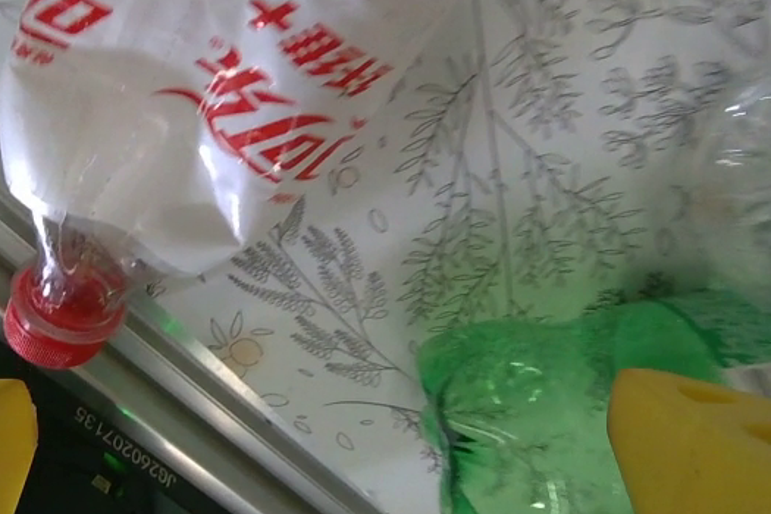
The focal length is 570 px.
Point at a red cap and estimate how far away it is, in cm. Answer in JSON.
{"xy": [60, 335], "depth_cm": 15.2}
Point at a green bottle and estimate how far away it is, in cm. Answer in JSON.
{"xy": [517, 389], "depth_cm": 14.9}
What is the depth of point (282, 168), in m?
0.124
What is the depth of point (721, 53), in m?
0.154
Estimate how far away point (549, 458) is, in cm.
14.1
